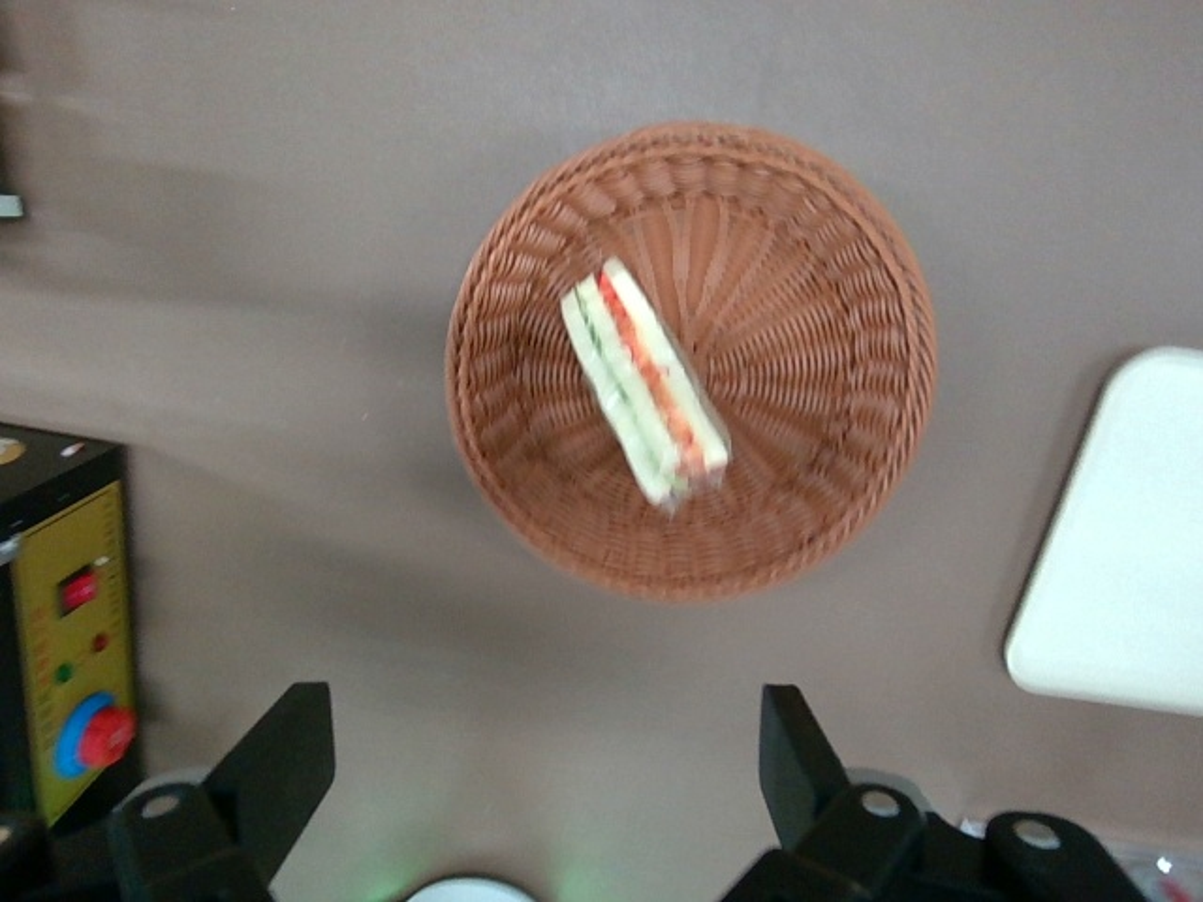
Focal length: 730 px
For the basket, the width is 28.9 cm.
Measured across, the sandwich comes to 5.3 cm.
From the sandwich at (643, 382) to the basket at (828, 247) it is 14.8 cm.
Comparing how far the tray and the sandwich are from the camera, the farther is the tray.
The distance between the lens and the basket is 44.1 cm.
